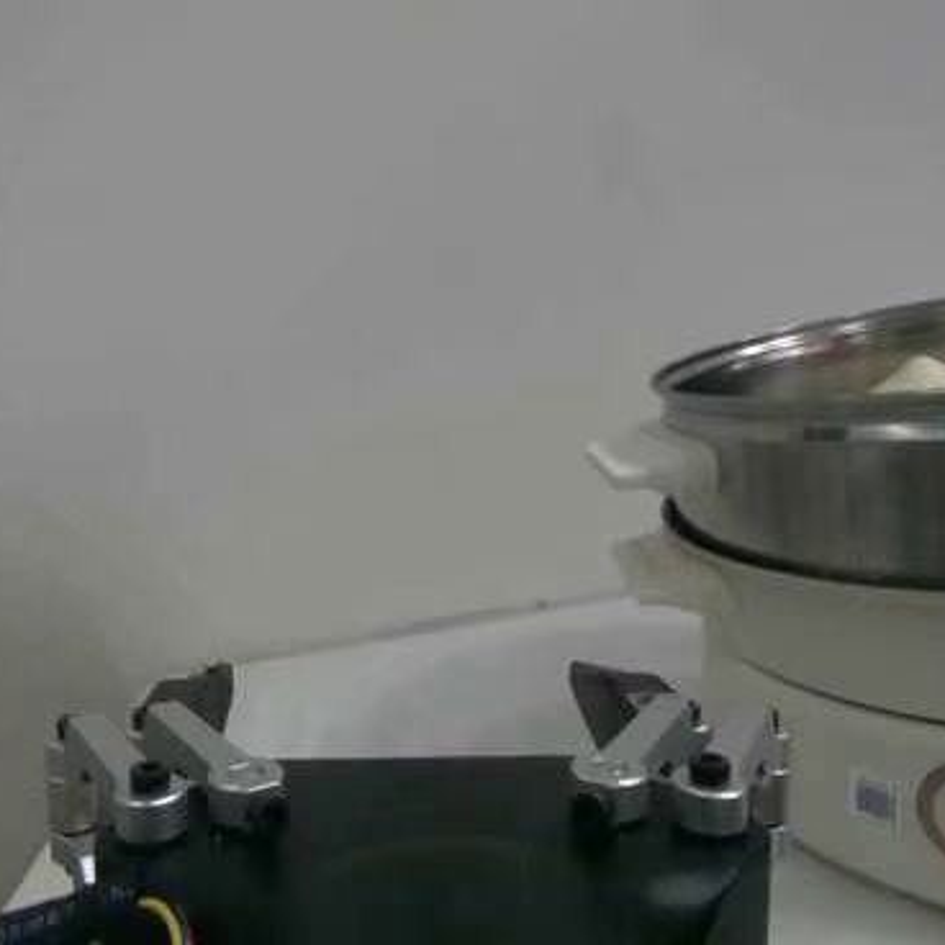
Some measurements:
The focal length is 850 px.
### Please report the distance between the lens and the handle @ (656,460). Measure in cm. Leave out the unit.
38.2

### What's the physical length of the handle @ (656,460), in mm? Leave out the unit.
60

